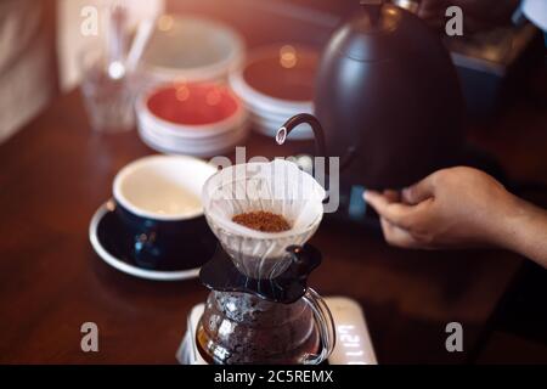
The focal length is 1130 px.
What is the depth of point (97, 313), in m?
1.077
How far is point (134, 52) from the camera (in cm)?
135.8
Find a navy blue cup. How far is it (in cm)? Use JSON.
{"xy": [164, 212], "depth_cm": 117.1}
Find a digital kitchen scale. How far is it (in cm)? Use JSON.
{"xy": [344, 331], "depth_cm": 105.3}
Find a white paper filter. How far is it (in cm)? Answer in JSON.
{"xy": [264, 197], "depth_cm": 94.4}
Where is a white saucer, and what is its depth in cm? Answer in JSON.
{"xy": [125, 264], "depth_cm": 110.6}
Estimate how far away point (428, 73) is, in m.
1.075
